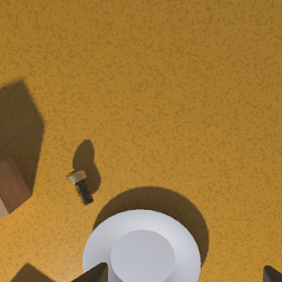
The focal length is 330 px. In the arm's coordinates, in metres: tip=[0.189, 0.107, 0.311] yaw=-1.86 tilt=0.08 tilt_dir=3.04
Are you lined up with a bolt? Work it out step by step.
Bolt: pixel (80, 185)
Where the gripper would land: (185, 136)
Gap right in the picture ~ -0.130 m
Gap up in the picture ~ -0.064 m
Picture right, in the arm's axes = (cos(yaw), sin(yaw)) = (cos(-1.86), sin(-1.86)) = (-0.285, -0.958)
Picture up, in the arm's axes = (-sin(yaw), cos(yaw)) = (0.958, -0.285)
Move = gap right * picture right + gap up * picture up = -0.130 * (-0.285, -0.958) + (-0.064) * (0.958, -0.285) = (-0.024, 0.143) m
Target = tip + move = (0.189, 0.107) + (-0.024, 0.143) = (0.165, 0.250) m
Distance to move = sqrt((-0.024)**2 + 0.143**2) = 0.145 m
Lined up (within 0.02 m)? 0.145 >= 0.02, so no
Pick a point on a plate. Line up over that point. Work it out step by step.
Plate: pixel (143, 248)
Where the gripper would land: (185, 136)
Gap right in the picture ~ -0.053 m
Gap up in the picture ~ -0.158 m
Picture right, in the arm's axes = (cos(yaw), sin(yaw)) = (cos(-1.86), sin(-1.86)) = (-0.285, -0.958)
Picture up, in the arm's axes = (-sin(yaw), cos(yaw)) = (0.958, -0.285)
Move = gap right * picture right + gap up * picture up = -0.053 * (-0.285, -0.958) + (-0.158) * (0.958, -0.285) = (-0.136, 0.096) m
Target = tip + move = (0.189, 0.107) + (-0.136, 0.096) = (0.053, 0.203) m
Distance to move = sqrt((-0.136)**2 + 0.096**2) = 0.166 m
Lined up before moving (within 0.02 m)? 0.166 >= 0.02, so no
